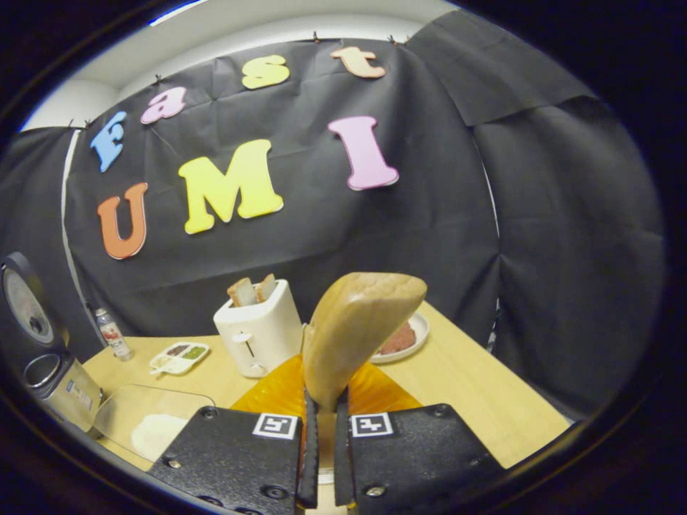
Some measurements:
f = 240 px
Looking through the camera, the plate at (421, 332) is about 467 mm away.
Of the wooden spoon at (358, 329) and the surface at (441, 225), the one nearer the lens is the wooden spoon at (358, 329).
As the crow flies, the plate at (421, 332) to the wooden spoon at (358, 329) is 462 mm.
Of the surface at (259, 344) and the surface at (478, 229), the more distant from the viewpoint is the surface at (478, 229).
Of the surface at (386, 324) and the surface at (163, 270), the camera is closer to the surface at (386, 324).
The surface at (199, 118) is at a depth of 600 mm.
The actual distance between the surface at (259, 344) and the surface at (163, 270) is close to 567 mm.
